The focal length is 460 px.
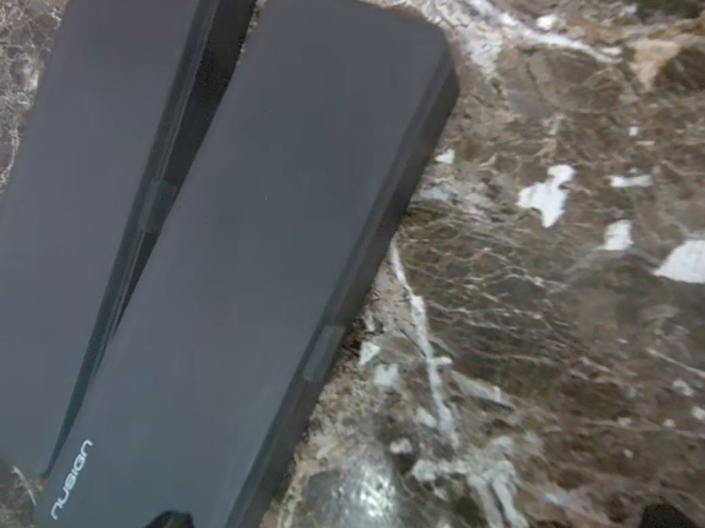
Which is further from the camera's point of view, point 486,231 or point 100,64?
point 100,64

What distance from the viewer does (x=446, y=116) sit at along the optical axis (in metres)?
0.15

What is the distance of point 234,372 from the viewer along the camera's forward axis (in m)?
0.14

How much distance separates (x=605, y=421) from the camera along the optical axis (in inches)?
4.83

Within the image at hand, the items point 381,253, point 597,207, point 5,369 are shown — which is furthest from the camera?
point 5,369

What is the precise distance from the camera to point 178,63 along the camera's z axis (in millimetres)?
174

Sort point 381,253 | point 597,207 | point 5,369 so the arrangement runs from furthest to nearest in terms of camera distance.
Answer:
1. point 5,369
2. point 381,253
3. point 597,207

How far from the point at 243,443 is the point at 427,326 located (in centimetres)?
6.6

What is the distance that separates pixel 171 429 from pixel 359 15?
0.444ft

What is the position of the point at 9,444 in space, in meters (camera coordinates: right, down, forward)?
(-0.121, 0.061, 0.177)

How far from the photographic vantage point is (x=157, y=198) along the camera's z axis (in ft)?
0.58

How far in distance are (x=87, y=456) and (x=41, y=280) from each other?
0.06 m

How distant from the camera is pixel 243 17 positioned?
19.4 cm

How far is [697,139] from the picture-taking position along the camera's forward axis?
12.4 cm

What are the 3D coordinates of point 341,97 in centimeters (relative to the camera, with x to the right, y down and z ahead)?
(-0.2, -4.8, 14.4)

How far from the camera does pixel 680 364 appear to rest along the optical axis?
0.12 m

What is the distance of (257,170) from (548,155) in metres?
0.09

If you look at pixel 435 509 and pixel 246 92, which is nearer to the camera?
pixel 435 509

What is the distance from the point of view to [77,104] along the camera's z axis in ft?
0.62

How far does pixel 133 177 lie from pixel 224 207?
4.3 cm

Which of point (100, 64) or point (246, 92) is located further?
point (100, 64)

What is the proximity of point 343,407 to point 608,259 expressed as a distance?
9.7cm

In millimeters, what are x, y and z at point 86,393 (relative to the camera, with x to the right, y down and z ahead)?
(-93, 44, 175)
